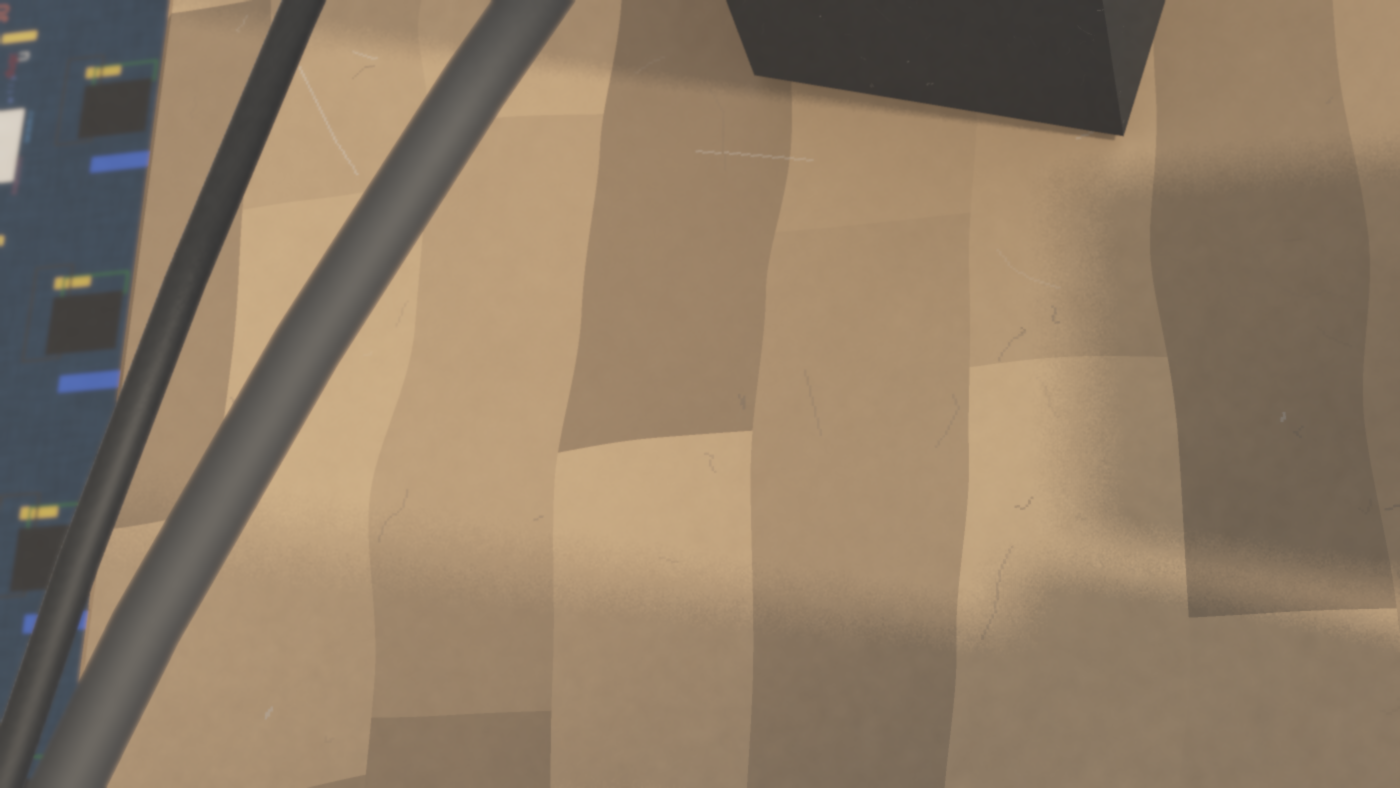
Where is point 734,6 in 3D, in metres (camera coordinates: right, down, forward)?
(0.007, -0.078, 0.511)

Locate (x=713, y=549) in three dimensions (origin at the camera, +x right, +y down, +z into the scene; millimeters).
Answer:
(3, 30, 489)

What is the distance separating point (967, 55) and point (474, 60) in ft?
1.05

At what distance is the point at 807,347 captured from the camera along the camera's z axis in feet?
1.65

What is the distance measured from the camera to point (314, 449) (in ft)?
1.71

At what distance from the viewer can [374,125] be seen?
1.814 ft

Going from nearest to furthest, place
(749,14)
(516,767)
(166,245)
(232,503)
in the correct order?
(232,503), (516,767), (749,14), (166,245)

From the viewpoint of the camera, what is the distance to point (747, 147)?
528 mm

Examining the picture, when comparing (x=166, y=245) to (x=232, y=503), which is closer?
(x=232, y=503)

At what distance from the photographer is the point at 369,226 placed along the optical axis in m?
0.19

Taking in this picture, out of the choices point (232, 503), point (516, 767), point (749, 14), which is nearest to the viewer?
point (232, 503)

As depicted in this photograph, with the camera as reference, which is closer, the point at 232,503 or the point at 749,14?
the point at 232,503

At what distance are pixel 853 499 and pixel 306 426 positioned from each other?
116mm

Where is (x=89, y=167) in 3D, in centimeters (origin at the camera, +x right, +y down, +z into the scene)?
(-38.8, -14.4, 161.9)

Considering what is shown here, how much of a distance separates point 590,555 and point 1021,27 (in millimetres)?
131

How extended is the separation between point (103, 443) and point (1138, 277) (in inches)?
11.28

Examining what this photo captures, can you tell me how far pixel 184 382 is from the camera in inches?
21.04

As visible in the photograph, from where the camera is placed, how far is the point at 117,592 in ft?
1.69

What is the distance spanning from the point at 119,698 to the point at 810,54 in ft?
1.15

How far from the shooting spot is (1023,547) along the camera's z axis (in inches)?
18.70

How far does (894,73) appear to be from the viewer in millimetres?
514
